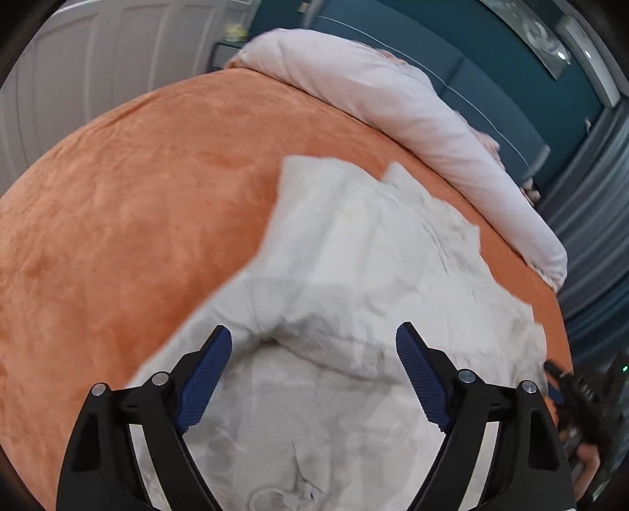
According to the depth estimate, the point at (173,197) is 21.7 cm from the camera.
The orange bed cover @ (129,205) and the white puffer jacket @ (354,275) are 22.6 cm apart.
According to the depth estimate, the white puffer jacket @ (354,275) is 17.7 cm from the camera.
